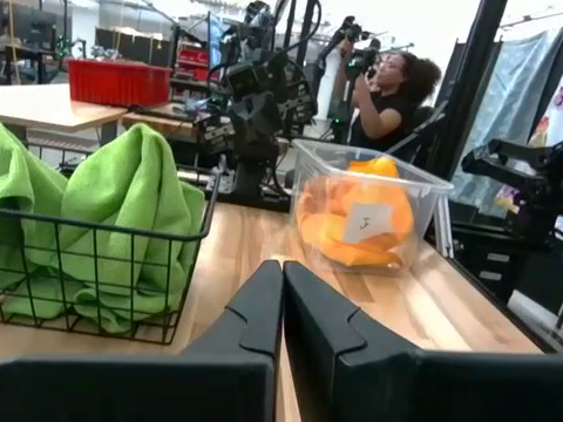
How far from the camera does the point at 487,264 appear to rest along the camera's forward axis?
836mm

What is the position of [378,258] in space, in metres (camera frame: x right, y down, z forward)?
(0.141, 0.070, 0.570)

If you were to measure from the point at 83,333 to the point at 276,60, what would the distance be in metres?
0.486

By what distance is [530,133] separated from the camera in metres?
3.142

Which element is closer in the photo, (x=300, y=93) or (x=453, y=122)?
(x=300, y=93)

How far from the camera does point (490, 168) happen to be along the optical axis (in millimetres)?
858

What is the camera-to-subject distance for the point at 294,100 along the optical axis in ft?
1.931

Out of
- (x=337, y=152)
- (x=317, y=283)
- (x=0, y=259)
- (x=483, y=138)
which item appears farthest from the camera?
(x=483, y=138)

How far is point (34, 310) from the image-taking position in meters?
0.328

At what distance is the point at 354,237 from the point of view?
548mm

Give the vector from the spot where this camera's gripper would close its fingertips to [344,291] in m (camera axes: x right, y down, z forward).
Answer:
(0.081, 0.086, 0.402)

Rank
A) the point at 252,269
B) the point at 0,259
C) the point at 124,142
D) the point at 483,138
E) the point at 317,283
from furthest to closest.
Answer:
the point at 483,138 > the point at 252,269 > the point at 124,142 > the point at 0,259 > the point at 317,283

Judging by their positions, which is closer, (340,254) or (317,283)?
(317,283)

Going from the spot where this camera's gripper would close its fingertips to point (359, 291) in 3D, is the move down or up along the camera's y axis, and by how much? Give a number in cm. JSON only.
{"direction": "down", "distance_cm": 8.8}

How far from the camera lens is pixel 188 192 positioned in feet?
1.207

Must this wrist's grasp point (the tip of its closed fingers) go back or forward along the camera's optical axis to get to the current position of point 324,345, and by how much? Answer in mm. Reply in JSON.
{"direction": "back", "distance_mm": 42}

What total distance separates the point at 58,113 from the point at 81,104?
295 mm

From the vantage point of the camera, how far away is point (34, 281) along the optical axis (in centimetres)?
33.3

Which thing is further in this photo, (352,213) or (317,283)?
(352,213)

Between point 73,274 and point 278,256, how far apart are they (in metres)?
0.313

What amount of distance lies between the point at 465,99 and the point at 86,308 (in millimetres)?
727

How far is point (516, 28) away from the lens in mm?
3548

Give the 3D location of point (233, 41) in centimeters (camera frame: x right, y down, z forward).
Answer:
(-8.2, -29.1, 64.7)

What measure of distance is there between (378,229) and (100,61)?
178.4 cm

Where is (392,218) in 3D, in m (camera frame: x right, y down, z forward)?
(0.152, 0.011, 0.539)

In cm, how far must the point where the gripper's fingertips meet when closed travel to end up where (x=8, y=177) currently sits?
29.3

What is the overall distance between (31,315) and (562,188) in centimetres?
92.1
